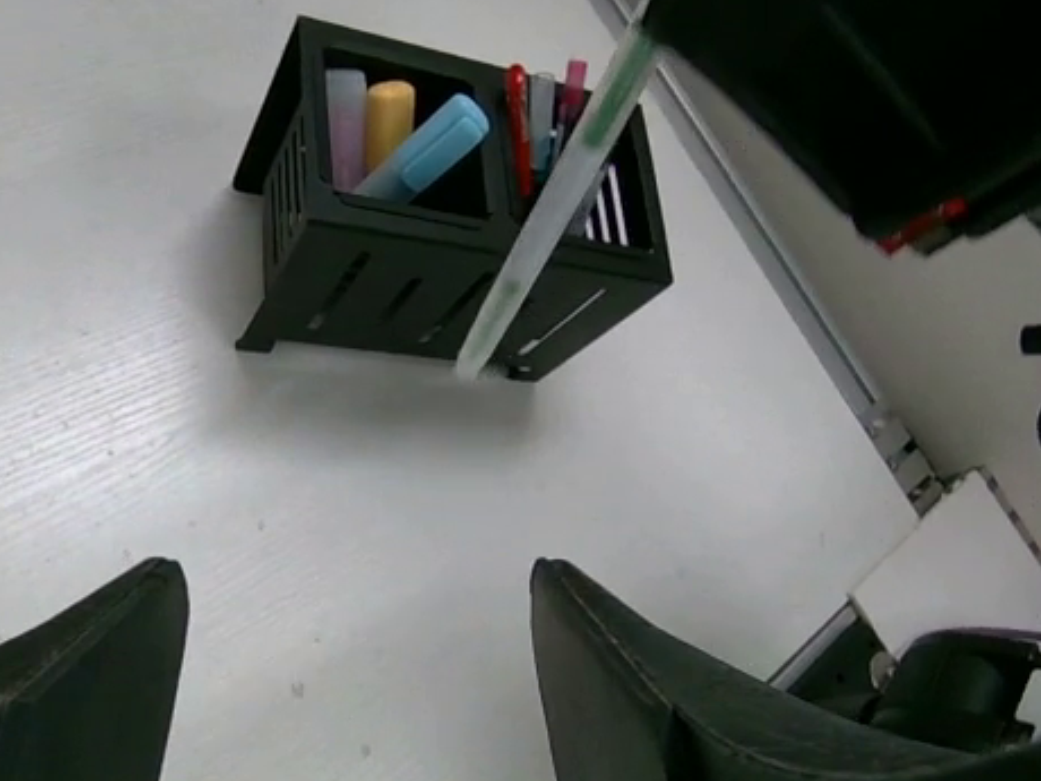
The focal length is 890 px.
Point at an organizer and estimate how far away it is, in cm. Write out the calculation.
Location: (363, 272)
Endpoints: (373, 349), (385, 39)
Size in pixels = √((385 − 373)² + (349 − 39)²) = 310 px
Physical size ≈ 15.1 cm
Distance from the camera = focal length × physical size ÷ size in pixels = 890 × 15.1 ÷ 310 = 43.4 cm
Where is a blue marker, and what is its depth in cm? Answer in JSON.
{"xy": [458, 127], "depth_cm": 39.2}
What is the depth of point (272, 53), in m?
0.540
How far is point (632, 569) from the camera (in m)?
0.535
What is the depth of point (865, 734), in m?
0.076
